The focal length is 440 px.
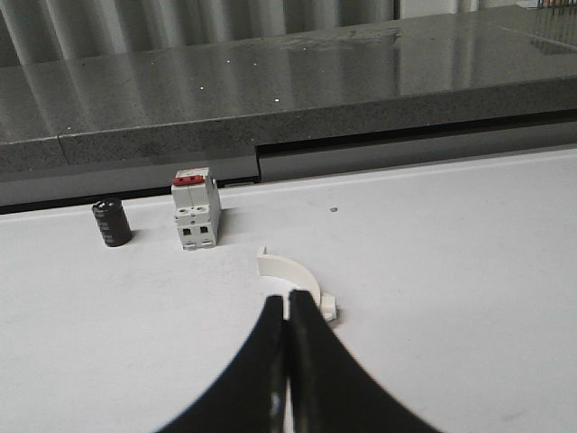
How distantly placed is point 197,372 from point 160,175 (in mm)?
308

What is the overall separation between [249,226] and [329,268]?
118mm

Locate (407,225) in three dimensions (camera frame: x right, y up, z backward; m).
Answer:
(0.126, -0.020, -0.457)

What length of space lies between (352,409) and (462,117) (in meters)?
0.53

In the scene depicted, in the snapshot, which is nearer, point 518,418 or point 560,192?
point 518,418

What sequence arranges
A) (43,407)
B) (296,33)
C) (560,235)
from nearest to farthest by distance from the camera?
(43,407) → (560,235) → (296,33)

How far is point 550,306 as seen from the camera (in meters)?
0.34

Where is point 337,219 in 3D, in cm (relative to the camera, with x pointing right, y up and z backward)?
(5.7, -1.5, -48.2)

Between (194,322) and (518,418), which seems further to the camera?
(194,322)

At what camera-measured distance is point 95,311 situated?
1.296 feet

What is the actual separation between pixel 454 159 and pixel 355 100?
15.8 centimetres

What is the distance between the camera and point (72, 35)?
3.412 ft

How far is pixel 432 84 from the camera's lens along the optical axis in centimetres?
55.2

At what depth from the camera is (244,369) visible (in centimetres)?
7.8

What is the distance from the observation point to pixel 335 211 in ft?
1.63

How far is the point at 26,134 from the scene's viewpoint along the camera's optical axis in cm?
55.0

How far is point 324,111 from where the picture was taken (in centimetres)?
52.4

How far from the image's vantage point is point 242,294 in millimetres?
393

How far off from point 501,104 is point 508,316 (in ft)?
0.95

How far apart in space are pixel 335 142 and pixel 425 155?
117 millimetres

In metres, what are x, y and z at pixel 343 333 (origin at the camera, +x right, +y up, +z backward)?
(0.044, -0.097, -0.339)

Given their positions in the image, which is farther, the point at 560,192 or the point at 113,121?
the point at 113,121

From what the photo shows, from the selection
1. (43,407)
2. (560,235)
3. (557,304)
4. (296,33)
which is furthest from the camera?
(296,33)
